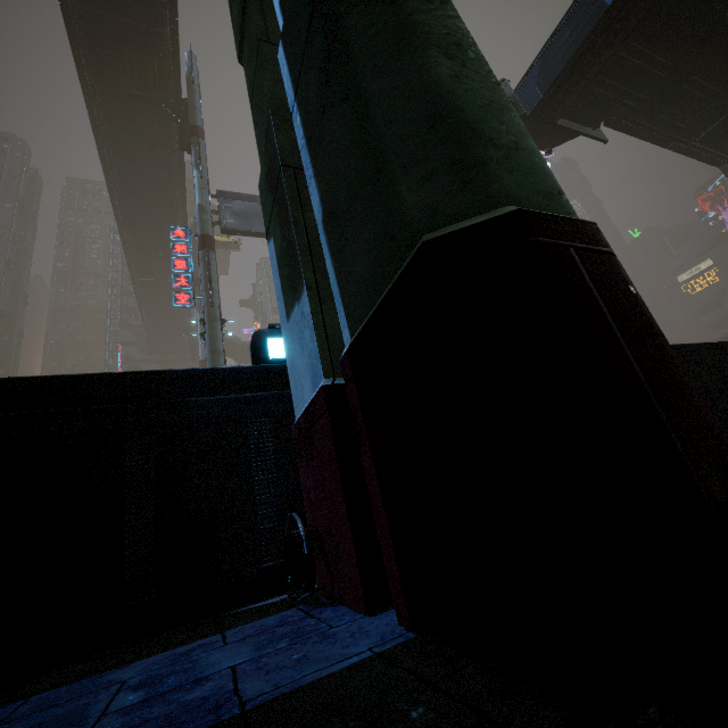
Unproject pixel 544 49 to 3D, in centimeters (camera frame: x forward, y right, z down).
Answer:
(1401, 694, -1210)

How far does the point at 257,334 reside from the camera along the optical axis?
379 centimetres

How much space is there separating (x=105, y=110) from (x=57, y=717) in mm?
34153

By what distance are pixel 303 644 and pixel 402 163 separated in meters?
1.87

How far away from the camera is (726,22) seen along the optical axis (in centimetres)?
1375

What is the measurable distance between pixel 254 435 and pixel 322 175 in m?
2.18

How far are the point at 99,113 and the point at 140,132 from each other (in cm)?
244

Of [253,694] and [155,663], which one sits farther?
[155,663]

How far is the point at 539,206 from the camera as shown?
1174 mm

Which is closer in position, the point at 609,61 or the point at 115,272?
the point at 609,61

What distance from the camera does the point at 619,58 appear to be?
1409 centimetres

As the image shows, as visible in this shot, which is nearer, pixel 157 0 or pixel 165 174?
pixel 157 0

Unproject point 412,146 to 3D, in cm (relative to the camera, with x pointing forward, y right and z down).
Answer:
(126, 17, -76)

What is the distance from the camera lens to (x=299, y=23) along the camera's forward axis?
7.04ft

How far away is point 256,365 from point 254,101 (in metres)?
2.76

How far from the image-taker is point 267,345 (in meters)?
3.77

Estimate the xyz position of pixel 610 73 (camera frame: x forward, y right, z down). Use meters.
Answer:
(14.56, 9.85, -11.63)

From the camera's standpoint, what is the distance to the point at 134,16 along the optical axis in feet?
68.5

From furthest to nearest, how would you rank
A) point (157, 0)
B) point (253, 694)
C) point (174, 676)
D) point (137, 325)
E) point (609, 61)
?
point (137, 325), point (157, 0), point (609, 61), point (174, 676), point (253, 694)

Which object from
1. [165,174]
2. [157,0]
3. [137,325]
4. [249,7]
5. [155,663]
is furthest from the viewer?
[137,325]

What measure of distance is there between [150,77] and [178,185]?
28.3 feet

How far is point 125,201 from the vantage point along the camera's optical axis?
3122 cm

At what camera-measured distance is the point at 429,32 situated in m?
1.47
